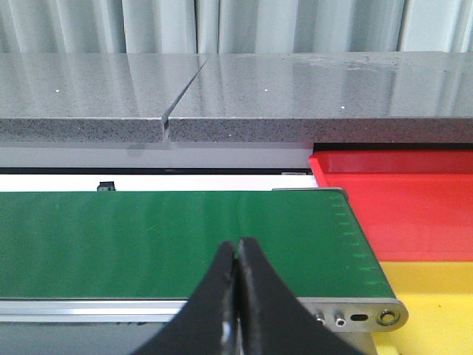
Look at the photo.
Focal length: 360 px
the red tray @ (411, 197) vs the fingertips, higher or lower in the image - higher
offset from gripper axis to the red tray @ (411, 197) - 234 mm right, 140 mm down
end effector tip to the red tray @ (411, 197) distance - 448 mm
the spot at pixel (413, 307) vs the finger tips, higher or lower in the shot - lower
